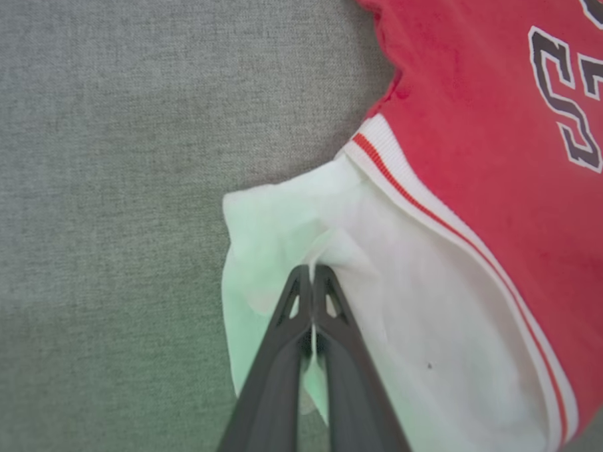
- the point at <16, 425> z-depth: 4 inches
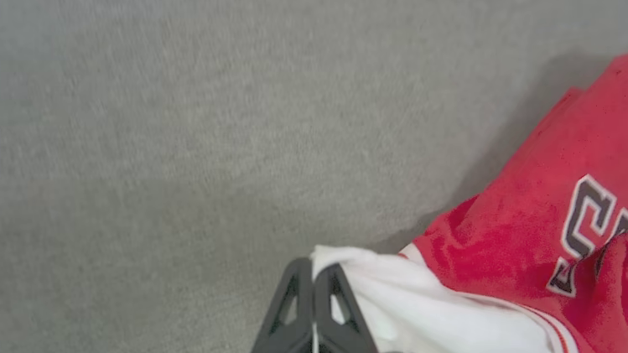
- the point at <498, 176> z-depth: 9 inches
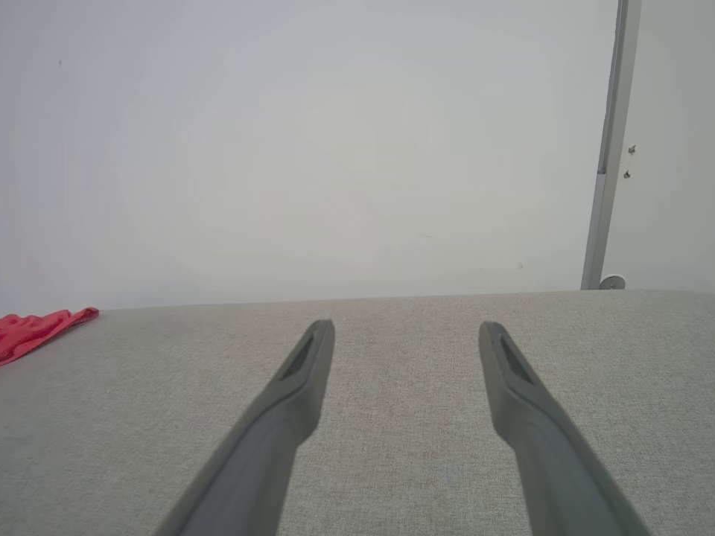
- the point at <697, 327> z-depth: 12 inches
